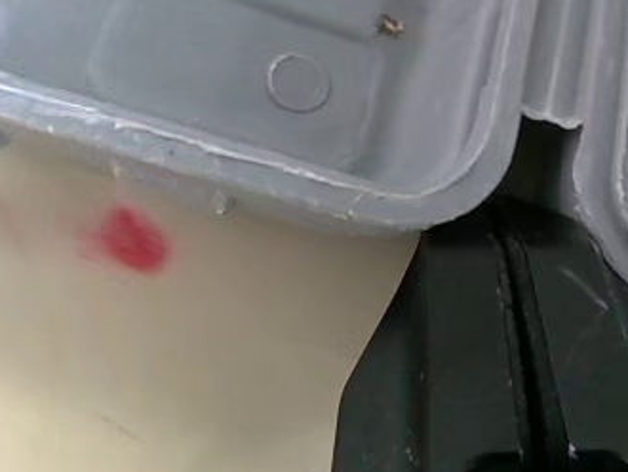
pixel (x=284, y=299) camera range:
8.9 cm.
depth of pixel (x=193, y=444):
8.8 cm.
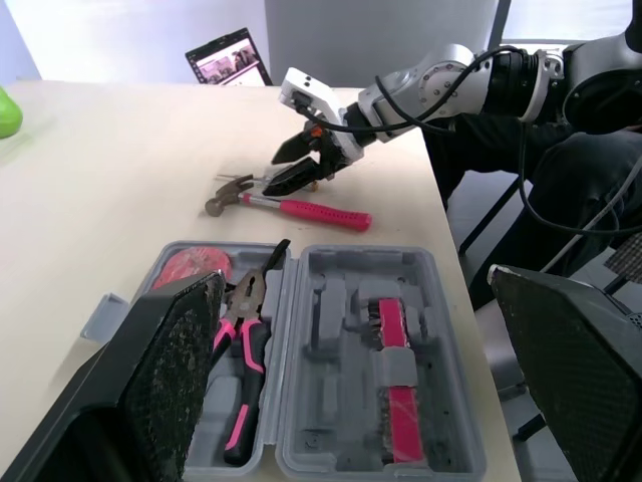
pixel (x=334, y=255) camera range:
33.6 cm.
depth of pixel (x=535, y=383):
8.1 cm.
